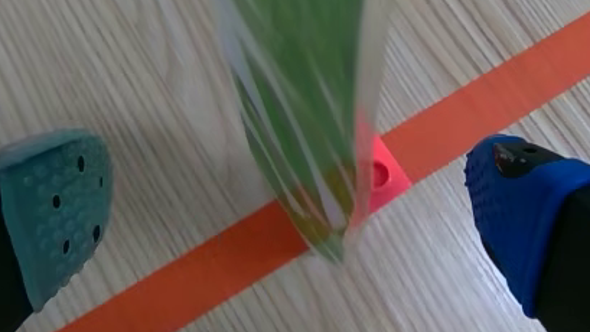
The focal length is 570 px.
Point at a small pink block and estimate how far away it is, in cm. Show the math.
Location: (388, 179)
Edge pixels: (372, 174), (407, 176)
Span in pixels = sqrt((407 - 372)^2 + (176 - 174)^2) = 35 px
Physical span: about 1.2 cm
Depth = focal length * physical span / span in pixels = 570 * 1.2 / 35 = 19.5 cm
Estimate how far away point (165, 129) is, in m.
0.195
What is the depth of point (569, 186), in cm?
9.5
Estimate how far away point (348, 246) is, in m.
0.184
